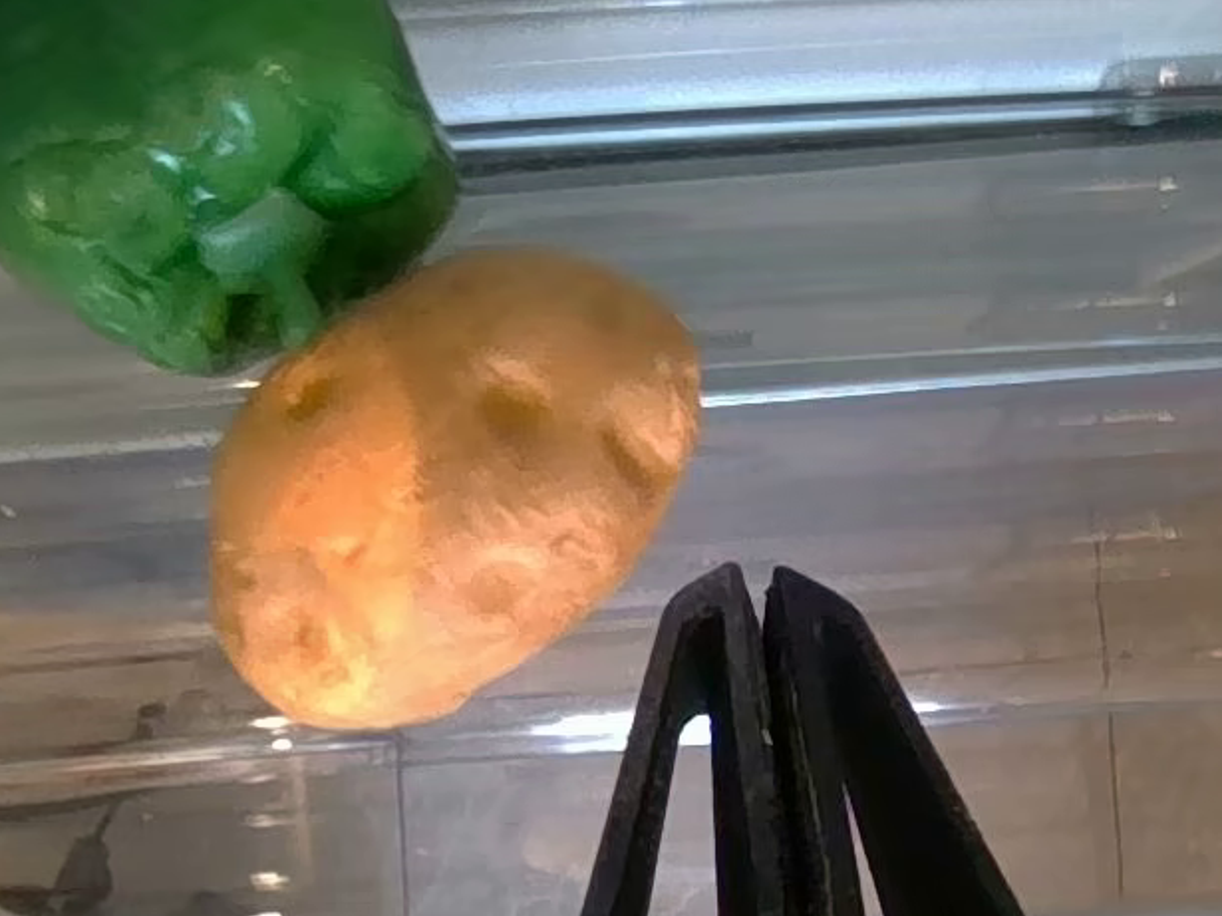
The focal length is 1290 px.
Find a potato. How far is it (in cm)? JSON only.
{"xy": [456, 452], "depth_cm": 18.6}
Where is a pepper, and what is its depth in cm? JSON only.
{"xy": [155, 88], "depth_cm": 18.0}
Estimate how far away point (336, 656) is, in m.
0.188
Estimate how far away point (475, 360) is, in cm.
18.9
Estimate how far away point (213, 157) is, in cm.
18.4
